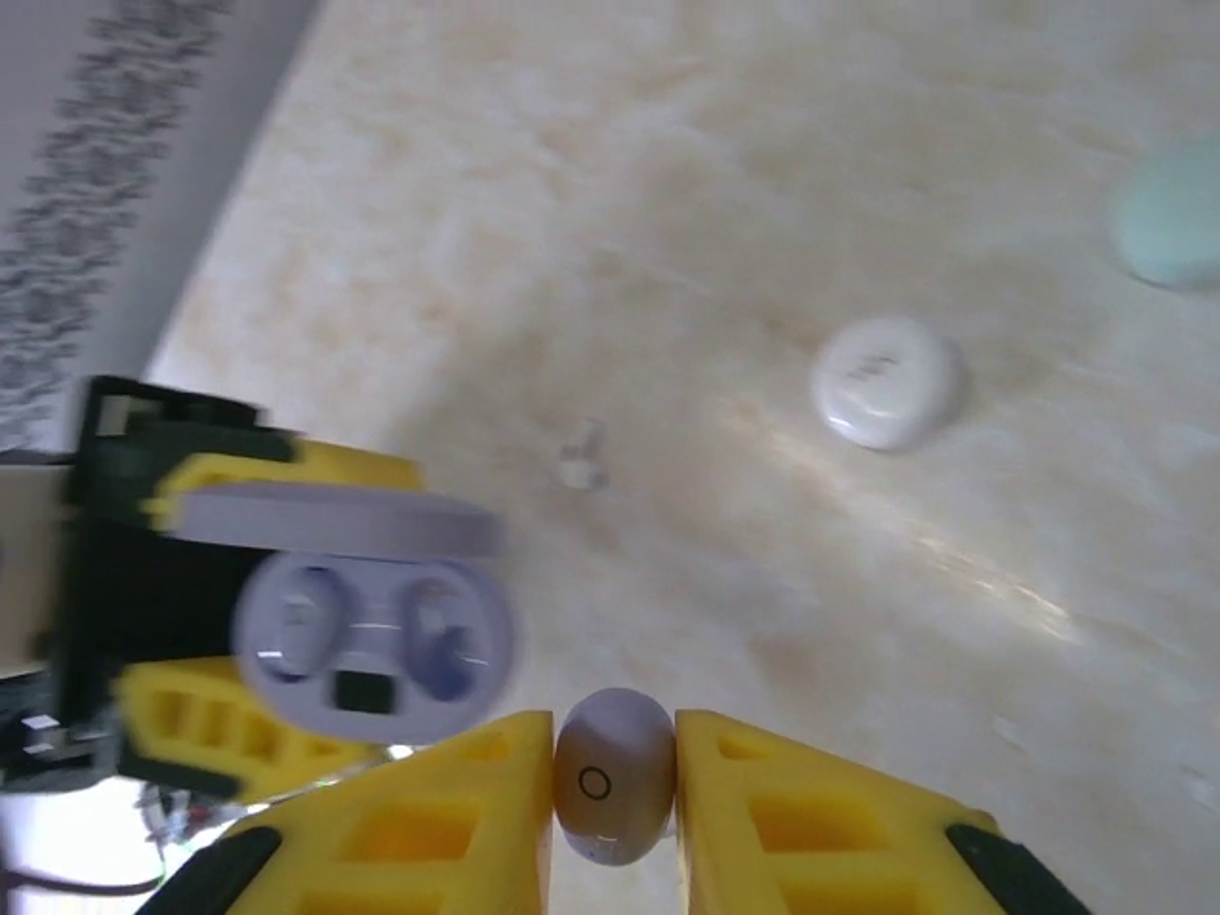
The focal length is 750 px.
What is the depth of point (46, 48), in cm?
50.4
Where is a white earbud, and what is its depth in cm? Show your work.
Location: (616, 757)
Opposite edges: (614, 689), (614, 864)
Apparent size = 864 − 689 = 175 px
Real size ≈ 2.0 cm
Distance from the camera = focal length × real size ÷ apparent size = 750 × 2.0 ÷ 175 = 8.6 cm
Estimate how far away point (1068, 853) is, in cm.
23.0
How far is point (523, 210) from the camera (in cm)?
40.4
